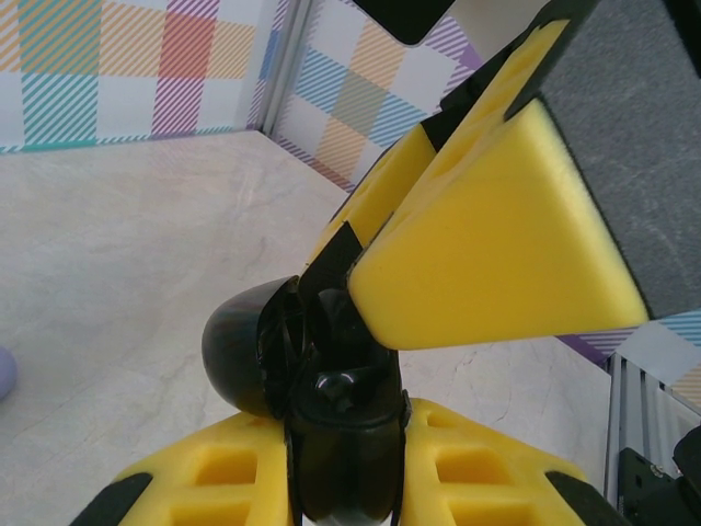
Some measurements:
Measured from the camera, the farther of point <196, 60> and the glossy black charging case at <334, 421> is point <196, 60>.
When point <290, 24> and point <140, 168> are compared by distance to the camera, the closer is point <140, 168>.
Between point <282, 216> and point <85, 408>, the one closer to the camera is point <85, 408>.
